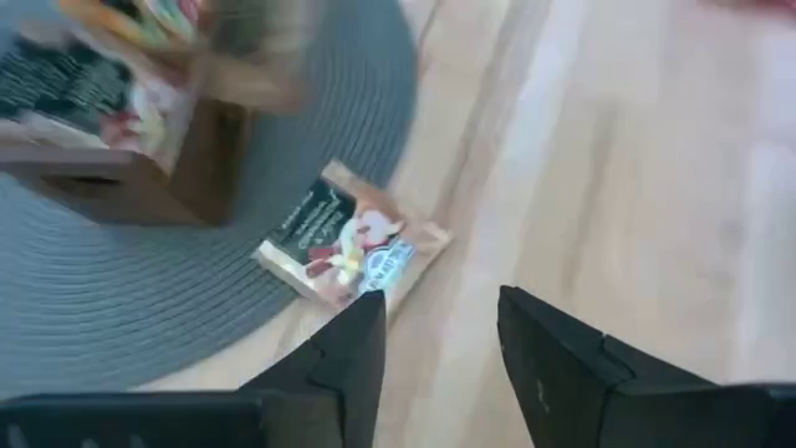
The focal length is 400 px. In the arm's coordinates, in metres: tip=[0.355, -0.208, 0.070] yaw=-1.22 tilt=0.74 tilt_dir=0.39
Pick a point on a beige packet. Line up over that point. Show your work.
Beige packet: pixel (352, 247)
Spot straight below the gripper: (429, 343)
Offset right in the picture ≈ -0.040 m
Offset up in the picture ≈ 0.051 m
Picture right, in the arm's axes = (cos(yaw), sin(yaw)) = (cos(-1.22), sin(-1.22)) = (0.344, -0.939)
Picture up, in the arm's axes = (-sin(yaw), cos(yaw)) = (0.939, 0.344)
Move = offset right × picture right + offset up × picture up = -0.040 × (0.344, -0.939) + 0.051 × (0.939, 0.344) = (0.034, 0.055) m
New position = tip + move = (0.355, -0.208) + (0.034, 0.055) = (0.389, -0.153) m
Length of the move = √(0.034² + 0.055²) = 0.065 m
Lined up to begin with (within 0.02 m)? 0.065 ≥ 0.02, so no
